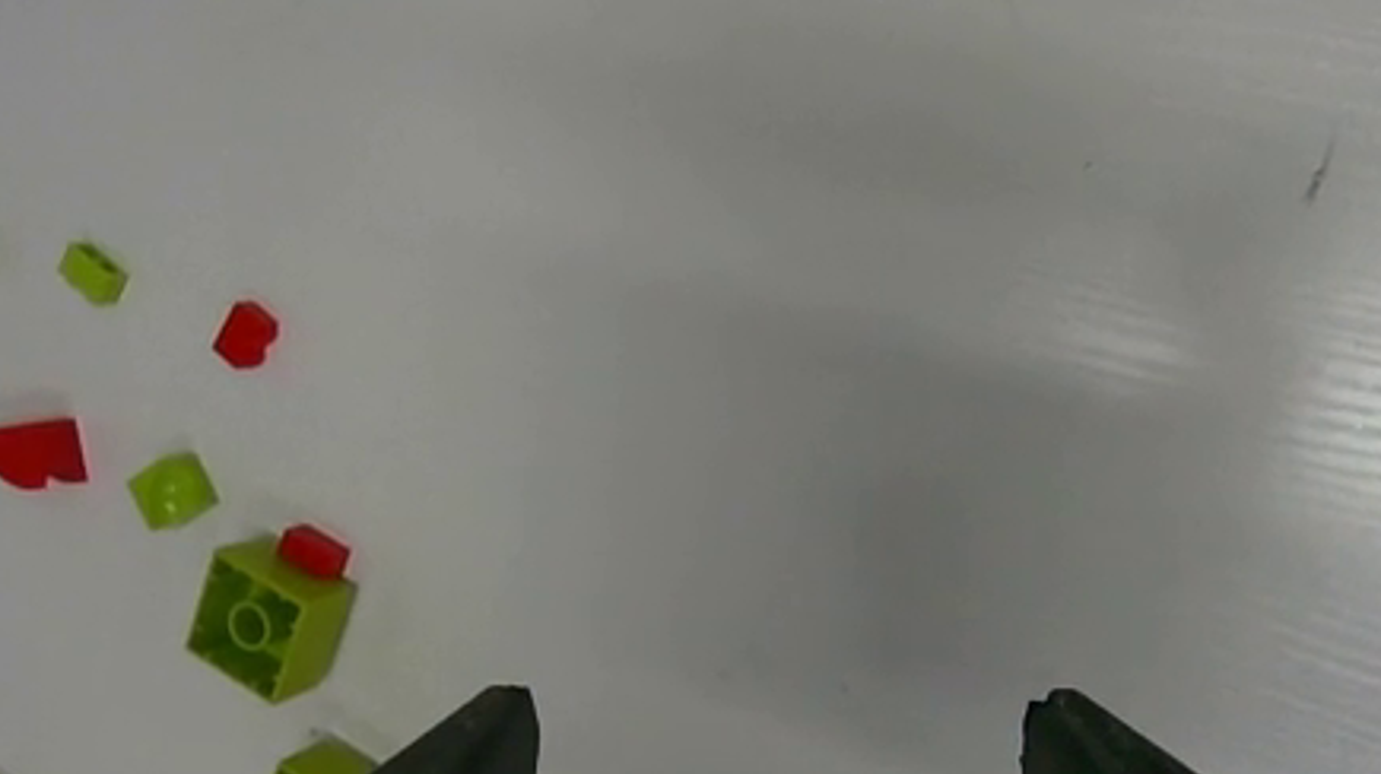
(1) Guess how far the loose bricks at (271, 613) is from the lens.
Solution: approximately 33 centimeters
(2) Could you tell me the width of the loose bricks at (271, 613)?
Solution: approximately 4 centimeters
